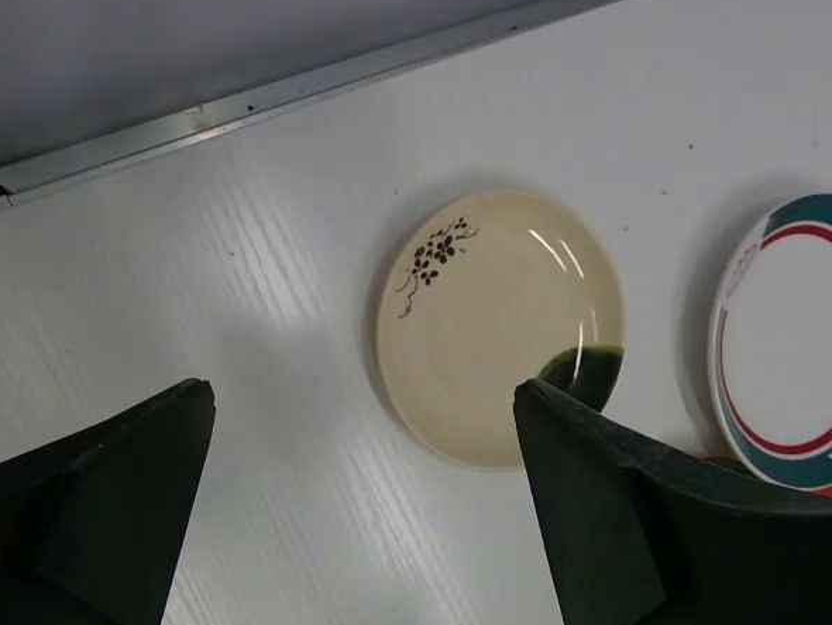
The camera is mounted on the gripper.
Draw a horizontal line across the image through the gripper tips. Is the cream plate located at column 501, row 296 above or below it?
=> above
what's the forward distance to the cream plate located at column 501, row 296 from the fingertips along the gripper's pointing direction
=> 12.2 centimeters
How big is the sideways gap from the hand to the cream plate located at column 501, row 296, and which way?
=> 7.0 centimeters right
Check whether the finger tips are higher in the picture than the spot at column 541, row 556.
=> yes
